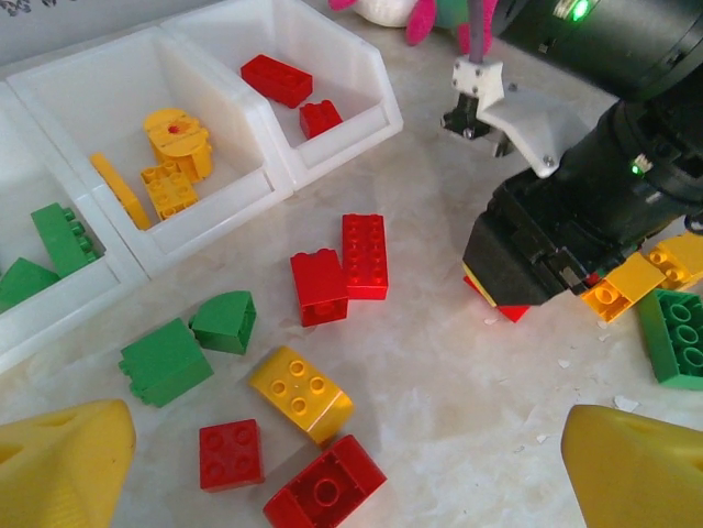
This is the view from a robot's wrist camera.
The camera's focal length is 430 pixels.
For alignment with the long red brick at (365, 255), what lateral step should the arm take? To be in line with the long red brick at (365, 255), the fingertips should slide 0.5 inches right.
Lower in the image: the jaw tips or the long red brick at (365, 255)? The jaw tips are lower in the image.
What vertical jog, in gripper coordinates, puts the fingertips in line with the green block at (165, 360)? In the gripper's frame, the vertical correction needed to align with the green block at (165, 360) is 3.4 inches down.
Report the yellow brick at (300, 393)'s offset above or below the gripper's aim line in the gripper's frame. The up/down move of the end effector in its own frame that lines it up with the yellow brick at (300, 393) is 4.2 inches down.
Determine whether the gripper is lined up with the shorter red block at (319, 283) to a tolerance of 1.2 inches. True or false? false
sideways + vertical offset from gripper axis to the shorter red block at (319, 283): Aligning the claw with the shorter red block at (319, 283) in gripper coordinates takes 0.7 inches left and 2.4 inches down.
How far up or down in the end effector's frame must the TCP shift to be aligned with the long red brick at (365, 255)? The TCP, moving up or down in the gripper's frame to center on the long red brick at (365, 255), needs to go 2.2 inches down.
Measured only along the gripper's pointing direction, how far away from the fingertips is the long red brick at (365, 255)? The forward distance from the fingertips along the gripper's axis to the long red brick at (365, 255) is 8.3 inches.
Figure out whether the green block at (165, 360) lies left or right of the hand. To grasp the green block at (165, 360), the jaws have to slide left.
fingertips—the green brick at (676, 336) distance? The distance separating the green brick at (676, 336) from the fingertips is 11.3 inches.
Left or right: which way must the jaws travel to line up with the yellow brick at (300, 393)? Relative to the gripper, the yellow brick at (300, 393) is on the left.
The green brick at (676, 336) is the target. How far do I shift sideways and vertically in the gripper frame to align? Aligning the claw with the green brick at (676, 336) in the gripper frame takes 8.5 inches right and 3.6 inches down.
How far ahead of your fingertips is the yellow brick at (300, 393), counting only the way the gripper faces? Ignoring sideways offset, the yellow brick at (300, 393) is ahead of the fingertips along the tool axis by 5.0 inches.
